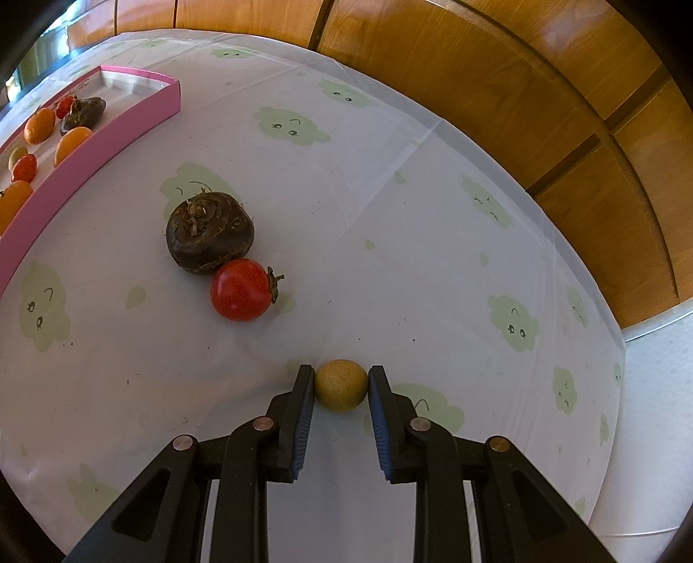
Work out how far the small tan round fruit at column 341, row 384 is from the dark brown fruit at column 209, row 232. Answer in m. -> 0.088 m
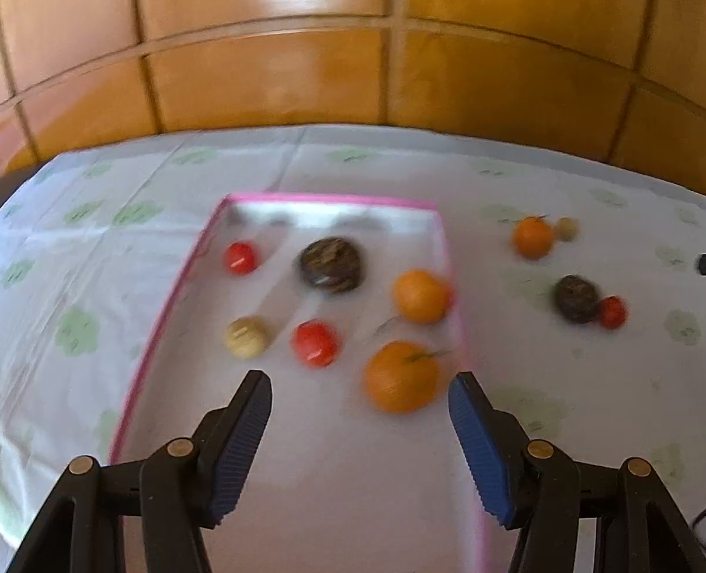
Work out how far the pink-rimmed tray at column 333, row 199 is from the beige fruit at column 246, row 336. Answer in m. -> 0.148 m
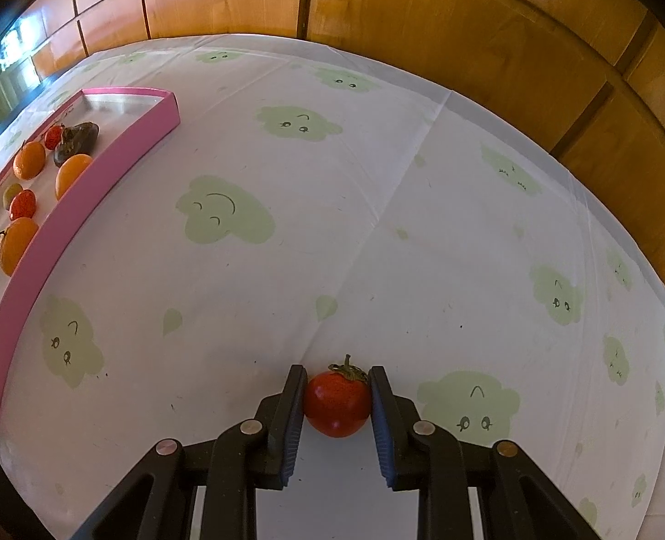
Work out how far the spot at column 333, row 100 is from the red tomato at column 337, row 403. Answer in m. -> 0.232 m
